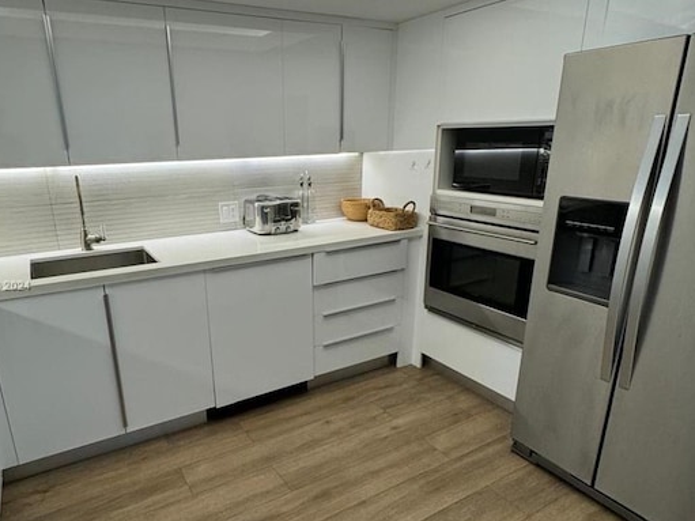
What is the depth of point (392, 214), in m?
2.870
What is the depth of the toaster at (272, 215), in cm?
276.6
